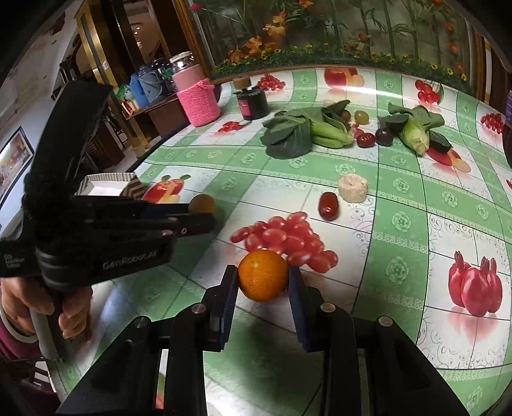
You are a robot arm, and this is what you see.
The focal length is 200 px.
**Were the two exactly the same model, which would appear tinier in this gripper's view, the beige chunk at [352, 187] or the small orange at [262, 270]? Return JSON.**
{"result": "the beige chunk"}

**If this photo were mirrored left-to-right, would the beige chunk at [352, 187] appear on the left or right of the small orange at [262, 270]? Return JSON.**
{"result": "left"}

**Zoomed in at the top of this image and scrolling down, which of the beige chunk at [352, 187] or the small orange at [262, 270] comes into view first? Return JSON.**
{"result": "the beige chunk"}

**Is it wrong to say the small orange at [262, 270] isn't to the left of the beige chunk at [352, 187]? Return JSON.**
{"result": "yes"}

